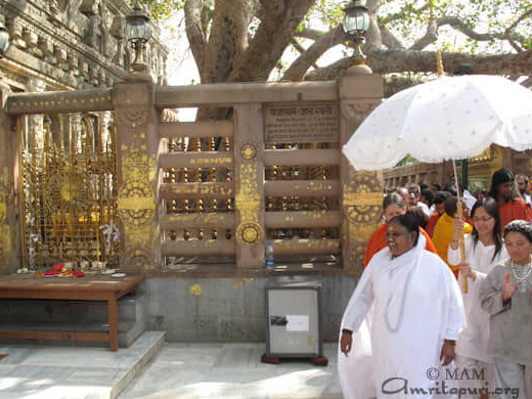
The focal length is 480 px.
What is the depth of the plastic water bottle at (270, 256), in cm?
593.4
